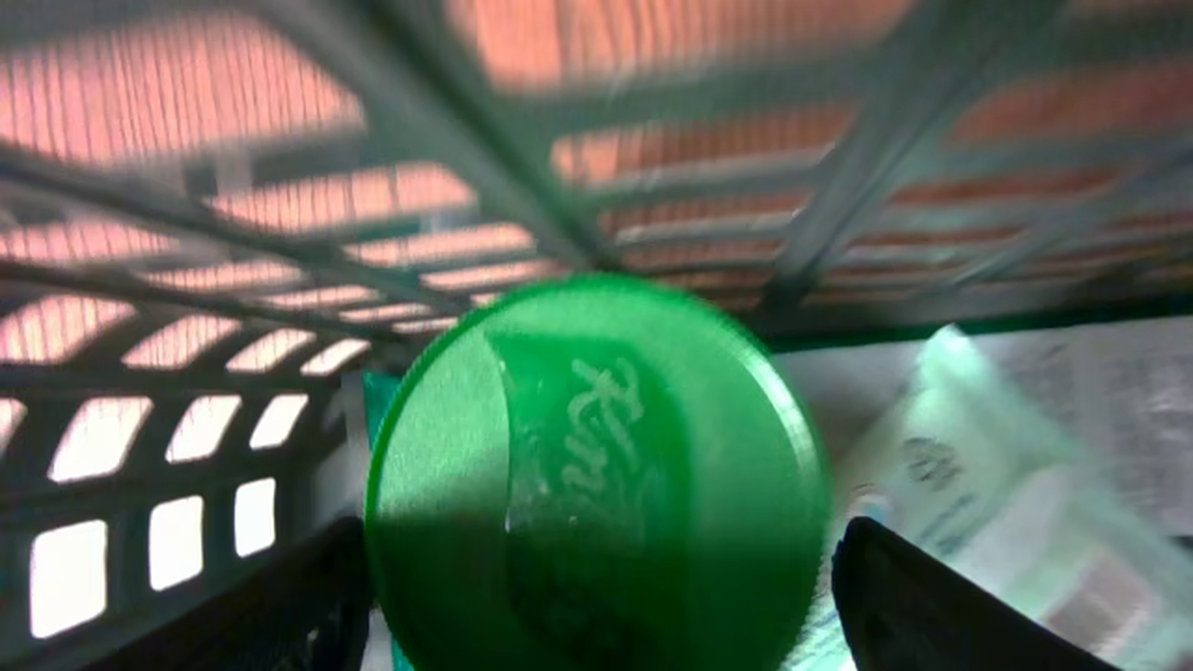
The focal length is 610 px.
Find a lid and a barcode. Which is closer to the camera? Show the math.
Lid: at (599, 500), depth ≈ 8.2 cm
Barcode: at (1108, 608), depth ≈ 13.1 cm
Compare the depths: 8.2 < 13.1
Closer: lid
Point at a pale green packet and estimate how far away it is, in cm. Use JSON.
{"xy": [962, 472], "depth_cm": 13.6}
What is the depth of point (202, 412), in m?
0.134
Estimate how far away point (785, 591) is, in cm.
7.9
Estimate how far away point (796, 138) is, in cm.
6.4
